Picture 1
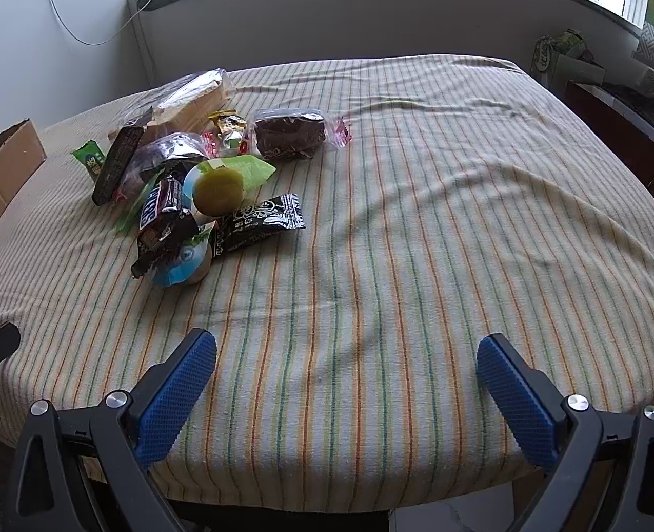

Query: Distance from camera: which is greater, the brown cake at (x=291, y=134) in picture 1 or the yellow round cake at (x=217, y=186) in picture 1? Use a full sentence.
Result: Of the brown cake at (x=291, y=134) in picture 1 and the yellow round cake at (x=217, y=186) in picture 1, the more distant from the viewpoint is the brown cake.
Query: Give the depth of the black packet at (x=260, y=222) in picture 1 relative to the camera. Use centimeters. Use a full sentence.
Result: The range from the camera to the black packet at (x=260, y=222) in picture 1 is 15.2 cm.
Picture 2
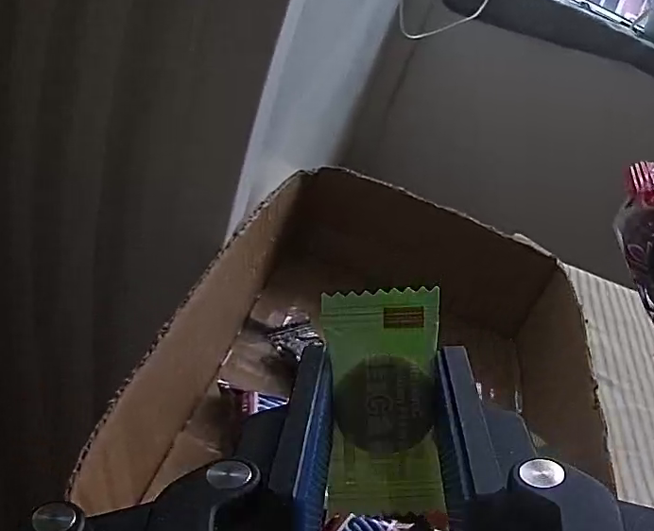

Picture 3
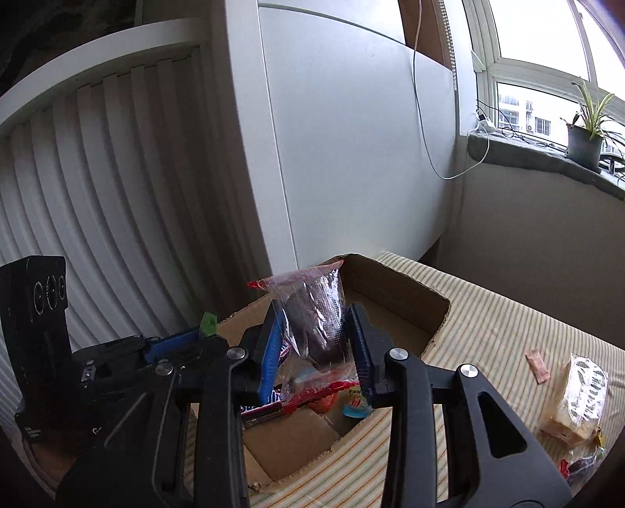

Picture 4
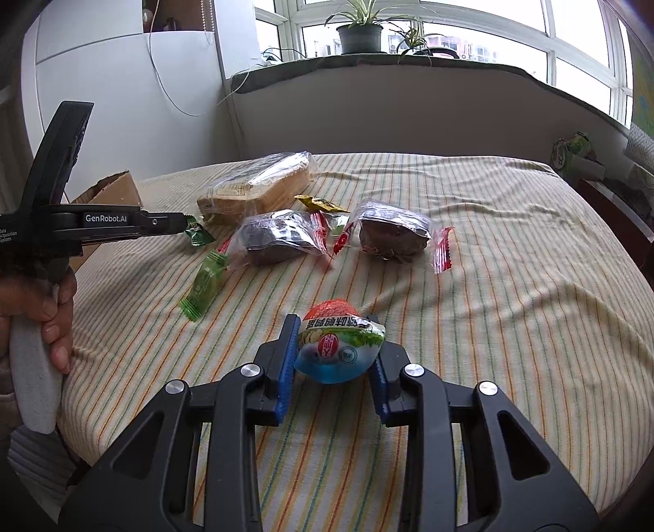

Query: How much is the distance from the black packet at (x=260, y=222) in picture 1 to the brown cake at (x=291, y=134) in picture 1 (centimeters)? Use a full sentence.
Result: From the black packet at (x=260, y=222) in picture 1 to the brown cake at (x=291, y=134) in picture 1 it is 6.9 cm.
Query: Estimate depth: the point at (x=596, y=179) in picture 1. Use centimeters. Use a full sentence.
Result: From the lens, the point at (x=596, y=179) in picture 1 is about 16.7 cm away.
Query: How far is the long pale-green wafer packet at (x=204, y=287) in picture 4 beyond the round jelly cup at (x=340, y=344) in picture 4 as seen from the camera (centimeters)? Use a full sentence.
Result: Along the depth axis, the long pale-green wafer packet at (x=204, y=287) in picture 4 lies beyond the round jelly cup at (x=340, y=344) in picture 4 by 5.5 cm.
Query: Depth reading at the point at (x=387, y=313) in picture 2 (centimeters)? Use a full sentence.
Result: From where the picture was taken, the point at (x=387, y=313) in picture 2 is about 12.5 cm away.
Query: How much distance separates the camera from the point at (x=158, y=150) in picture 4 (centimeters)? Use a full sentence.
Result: The distance between the lens and the point at (x=158, y=150) in picture 4 is 48.4 cm.
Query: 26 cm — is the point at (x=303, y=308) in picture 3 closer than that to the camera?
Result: Yes
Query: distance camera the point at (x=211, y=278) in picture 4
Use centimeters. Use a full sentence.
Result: From the lens, the point at (x=211, y=278) in picture 4 is about 14.7 cm away.
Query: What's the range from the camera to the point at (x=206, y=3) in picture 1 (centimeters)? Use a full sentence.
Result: The distance between the lens and the point at (x=206, y=3) in picture 1 is 53.3 cm.
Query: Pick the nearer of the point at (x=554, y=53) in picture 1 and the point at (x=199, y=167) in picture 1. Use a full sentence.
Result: Checking the point at (x=554, y=53) in picture 1 against the point at (x=199, y=167) in picture 1, the one with less depth is the point at (x=199, y=167) in picture 1.
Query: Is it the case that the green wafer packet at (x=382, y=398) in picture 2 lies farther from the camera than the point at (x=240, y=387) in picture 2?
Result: No
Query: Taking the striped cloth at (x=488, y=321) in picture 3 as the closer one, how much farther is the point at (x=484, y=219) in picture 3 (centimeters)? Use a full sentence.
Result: The difference in camera distance, the point at (x=484, y=219) in picture 3 minus the striped cloth at (x=488, y=321) in picture 3, is 35.4 cm.
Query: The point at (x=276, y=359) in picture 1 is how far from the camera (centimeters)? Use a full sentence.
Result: In camera coordinates, the point at (x=276, y=359) in picture 1 has a depth of 12.1 cm.
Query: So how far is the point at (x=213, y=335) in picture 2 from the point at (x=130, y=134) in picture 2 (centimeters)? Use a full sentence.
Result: The segment joining the point at (x=213, y=335) in picture 2 and the point at (x=130, y=134) in picture 2 has a length of 9.1 cm.
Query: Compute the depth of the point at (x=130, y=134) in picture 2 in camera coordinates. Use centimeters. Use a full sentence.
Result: The distance from the camera to the point at (x=130, y=134) in picture 2 is 22.6 cm.
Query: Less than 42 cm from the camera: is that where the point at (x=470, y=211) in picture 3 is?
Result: No
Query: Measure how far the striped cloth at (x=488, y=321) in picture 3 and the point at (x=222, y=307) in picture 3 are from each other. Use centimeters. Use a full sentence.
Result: The Euclidean distance from the striped cloth at (x=488, y=321) in picture 3 to the point at (x=222, y=307) in picture 3 measures 42.3 cm.
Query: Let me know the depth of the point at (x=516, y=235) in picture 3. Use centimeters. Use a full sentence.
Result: The range from the camera to the point at (x=516, y=235) in picture 3 is 53.0 cm.
